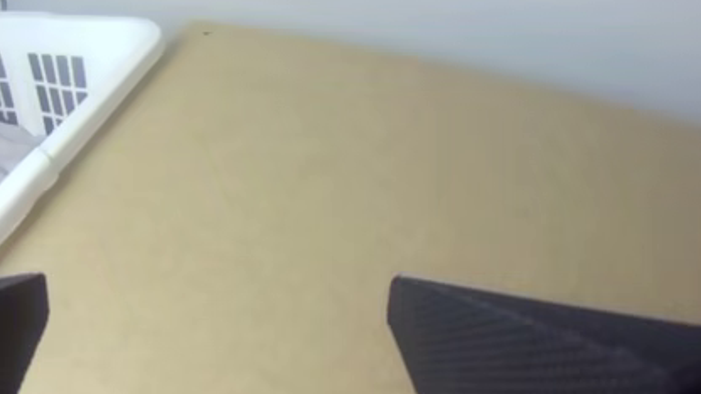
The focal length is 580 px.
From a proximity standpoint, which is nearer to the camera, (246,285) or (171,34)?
(246,285)

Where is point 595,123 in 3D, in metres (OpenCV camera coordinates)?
(0.238, -0.063, 0.521)

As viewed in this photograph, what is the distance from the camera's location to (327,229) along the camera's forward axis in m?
0.37

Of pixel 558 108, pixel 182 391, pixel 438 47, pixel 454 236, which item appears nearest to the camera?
pixel 182 391

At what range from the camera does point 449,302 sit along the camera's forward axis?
9.4 centimetres

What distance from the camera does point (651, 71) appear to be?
0.63 metres

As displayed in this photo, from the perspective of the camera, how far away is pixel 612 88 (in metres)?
0.65

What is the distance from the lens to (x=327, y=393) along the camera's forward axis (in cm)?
28.4

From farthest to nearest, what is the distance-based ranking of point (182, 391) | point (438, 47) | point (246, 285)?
1. point (438, 47)
2. point (246, 285)
3. point (182, 391)

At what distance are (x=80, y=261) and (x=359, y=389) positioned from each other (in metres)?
0.18

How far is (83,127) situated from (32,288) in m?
0.33

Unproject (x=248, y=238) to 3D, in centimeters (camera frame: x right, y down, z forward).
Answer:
(-6.3, 2.6, 35.6)

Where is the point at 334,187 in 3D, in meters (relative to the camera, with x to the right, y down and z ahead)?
(-0.011, -0.006, 0.405)

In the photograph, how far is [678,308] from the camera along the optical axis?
356 mm

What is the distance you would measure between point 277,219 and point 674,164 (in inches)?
14.93

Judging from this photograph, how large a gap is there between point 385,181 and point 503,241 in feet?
0.31

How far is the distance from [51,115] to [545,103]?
1.728ft

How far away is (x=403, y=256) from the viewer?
0.36 m

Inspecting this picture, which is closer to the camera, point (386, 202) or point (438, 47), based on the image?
point (386, 202)

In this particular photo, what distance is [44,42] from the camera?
53.8cm

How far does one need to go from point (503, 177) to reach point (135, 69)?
1.009ft

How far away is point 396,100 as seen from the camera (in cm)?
50.2

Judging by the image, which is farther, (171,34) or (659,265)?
(171,34)
